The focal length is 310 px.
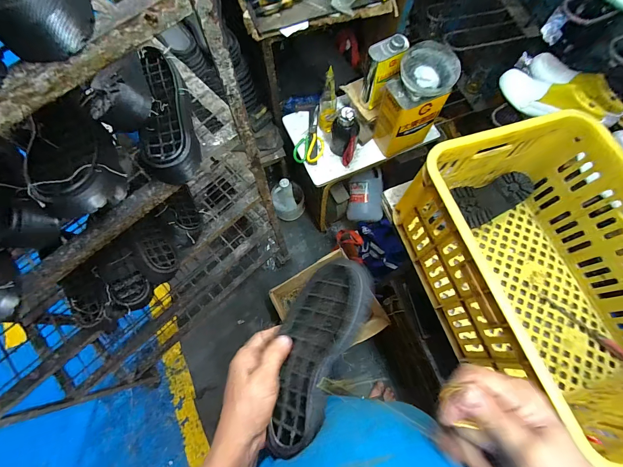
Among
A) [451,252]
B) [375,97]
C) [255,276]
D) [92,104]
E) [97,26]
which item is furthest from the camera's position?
[255,276]

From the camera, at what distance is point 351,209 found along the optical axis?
4.111 feet

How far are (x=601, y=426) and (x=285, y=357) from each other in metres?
0.482

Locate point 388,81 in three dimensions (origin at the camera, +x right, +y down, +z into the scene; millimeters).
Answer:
(224, -443, 891)

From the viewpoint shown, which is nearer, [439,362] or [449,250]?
[449,250]

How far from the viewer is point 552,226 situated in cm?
71.4

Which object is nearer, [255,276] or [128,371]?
[128,371]

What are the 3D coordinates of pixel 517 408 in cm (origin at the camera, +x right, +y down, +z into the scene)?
(16.8, 14.2, 24.9)

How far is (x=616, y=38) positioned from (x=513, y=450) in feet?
3.666

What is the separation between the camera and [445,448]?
291 millimetres

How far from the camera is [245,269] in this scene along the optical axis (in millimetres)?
1188

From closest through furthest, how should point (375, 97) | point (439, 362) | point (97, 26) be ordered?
point (97, 26) → point (439, 362) → point (375, 97)

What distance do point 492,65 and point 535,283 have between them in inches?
35.85

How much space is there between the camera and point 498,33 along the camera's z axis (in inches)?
41.18

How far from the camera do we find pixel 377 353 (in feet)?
4.065

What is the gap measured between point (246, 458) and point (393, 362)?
3.138ft

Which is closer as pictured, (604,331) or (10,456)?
(604,331)

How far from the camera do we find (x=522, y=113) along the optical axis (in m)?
0.821

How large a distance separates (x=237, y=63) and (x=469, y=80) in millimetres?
915

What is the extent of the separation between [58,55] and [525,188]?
2.804ft

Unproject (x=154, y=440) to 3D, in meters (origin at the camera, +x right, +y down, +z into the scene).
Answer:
(-0.617, 0.814, 1.202)

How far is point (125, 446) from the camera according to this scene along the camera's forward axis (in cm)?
119.1

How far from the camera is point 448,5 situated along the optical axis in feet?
3.963
